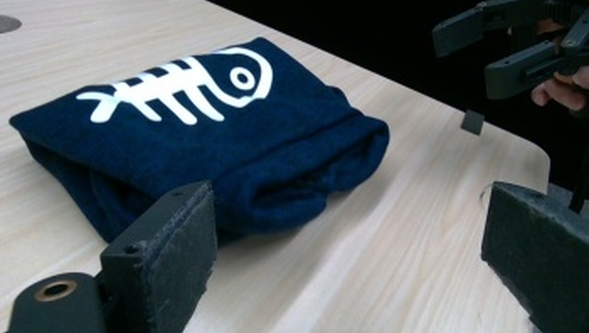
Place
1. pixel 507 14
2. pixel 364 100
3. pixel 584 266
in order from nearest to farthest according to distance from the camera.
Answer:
pixel 584 266 < pixel 507 14 < pixel 364 100

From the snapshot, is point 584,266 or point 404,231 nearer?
point 584,266

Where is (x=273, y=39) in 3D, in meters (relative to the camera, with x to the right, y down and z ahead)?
(-0.025, -0.159, 0.465)

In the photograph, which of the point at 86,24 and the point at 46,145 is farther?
the point at 86,24

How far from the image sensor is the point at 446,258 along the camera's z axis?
0.751 feet

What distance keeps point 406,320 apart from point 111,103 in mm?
207

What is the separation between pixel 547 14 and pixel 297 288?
0.261 m

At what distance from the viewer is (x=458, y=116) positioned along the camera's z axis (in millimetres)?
388

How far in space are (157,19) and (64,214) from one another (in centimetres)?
31.6

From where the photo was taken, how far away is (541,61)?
20.9cm

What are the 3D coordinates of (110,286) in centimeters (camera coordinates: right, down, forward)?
(-3.4, 2.2, 6.8)

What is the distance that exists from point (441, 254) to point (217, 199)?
15.2 centimetres

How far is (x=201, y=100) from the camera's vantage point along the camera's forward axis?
0.837ft

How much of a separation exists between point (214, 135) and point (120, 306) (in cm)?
17.1

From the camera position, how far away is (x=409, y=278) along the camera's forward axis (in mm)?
212

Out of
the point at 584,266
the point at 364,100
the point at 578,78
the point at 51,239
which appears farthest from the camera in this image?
the point at 364,100

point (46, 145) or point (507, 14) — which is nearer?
point (46, 145)

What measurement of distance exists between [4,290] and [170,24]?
0.355 meters

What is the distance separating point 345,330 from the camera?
0.181 metres

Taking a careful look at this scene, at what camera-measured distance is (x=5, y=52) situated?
334mm

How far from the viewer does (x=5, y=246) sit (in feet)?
0.623

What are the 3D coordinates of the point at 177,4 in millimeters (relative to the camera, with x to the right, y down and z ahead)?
(-155, -216, 502)

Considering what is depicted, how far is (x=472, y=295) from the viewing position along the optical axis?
0.209 metres
